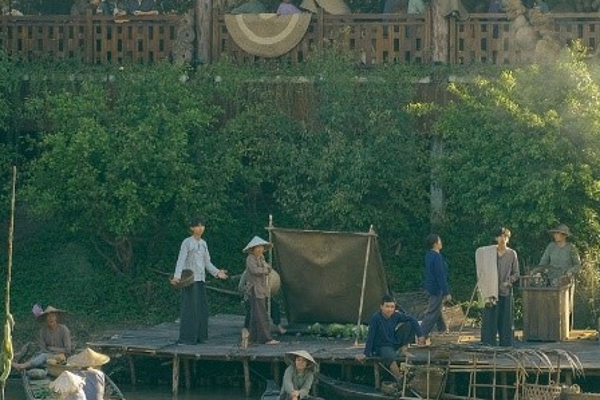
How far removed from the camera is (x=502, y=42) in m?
28.9

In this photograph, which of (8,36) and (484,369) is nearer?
(484,369)

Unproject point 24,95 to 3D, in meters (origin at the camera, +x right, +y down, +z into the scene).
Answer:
(-4.13, -1.57, 30.06)

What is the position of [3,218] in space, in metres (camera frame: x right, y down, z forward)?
(-4.52, 0.29, 30.47)

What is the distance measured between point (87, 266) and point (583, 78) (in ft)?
25.4

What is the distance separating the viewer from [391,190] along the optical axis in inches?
1102

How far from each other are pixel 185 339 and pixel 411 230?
170 inches

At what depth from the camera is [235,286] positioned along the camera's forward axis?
2857cm

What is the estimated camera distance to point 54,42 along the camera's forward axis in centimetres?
3065

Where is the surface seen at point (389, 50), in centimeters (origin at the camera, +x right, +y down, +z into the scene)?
(131, -220, 2944)

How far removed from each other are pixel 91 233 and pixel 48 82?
2587 millimetres

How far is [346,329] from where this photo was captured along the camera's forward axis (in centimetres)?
2612

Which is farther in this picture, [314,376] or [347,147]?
[347,147]

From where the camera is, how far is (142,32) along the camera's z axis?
3031 cm

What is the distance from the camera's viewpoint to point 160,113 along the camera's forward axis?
28.2 metres

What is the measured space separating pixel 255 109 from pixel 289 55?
135 centimetres

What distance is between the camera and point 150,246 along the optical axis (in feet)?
95.7

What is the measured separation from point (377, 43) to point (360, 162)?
2534 mm

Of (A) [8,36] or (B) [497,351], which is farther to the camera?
(A) [8,36]

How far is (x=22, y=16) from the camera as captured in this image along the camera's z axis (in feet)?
101

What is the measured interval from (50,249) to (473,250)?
6285 mm
